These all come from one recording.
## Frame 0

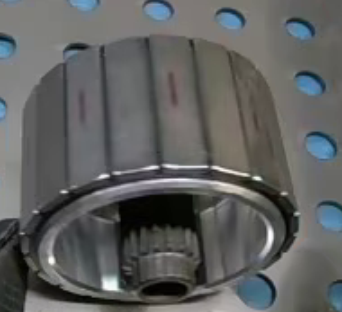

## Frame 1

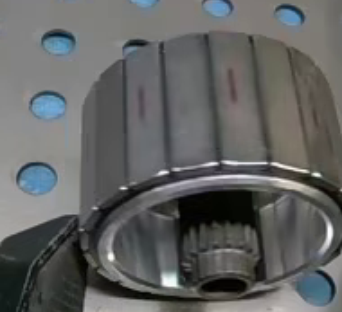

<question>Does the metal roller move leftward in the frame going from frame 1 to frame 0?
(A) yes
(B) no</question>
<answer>(A)</answer>
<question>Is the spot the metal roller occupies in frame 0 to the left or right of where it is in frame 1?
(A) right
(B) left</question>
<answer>(B)</answer>
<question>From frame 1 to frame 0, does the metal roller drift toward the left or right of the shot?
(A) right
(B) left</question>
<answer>(B)</answer>
